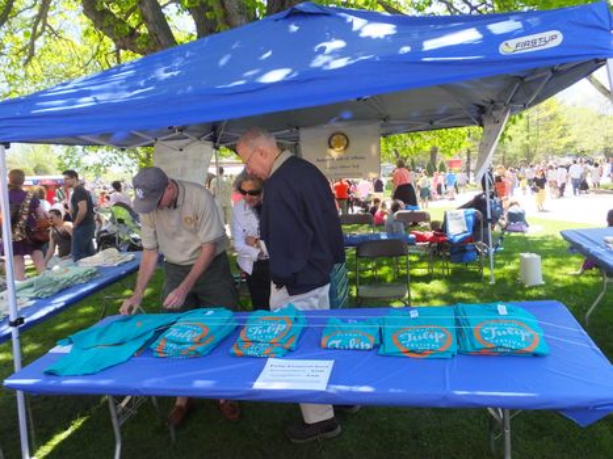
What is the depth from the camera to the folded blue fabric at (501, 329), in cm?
196.5
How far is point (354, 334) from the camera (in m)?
2.141
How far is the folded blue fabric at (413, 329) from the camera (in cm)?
205.7
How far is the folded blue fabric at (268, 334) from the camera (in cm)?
216.3
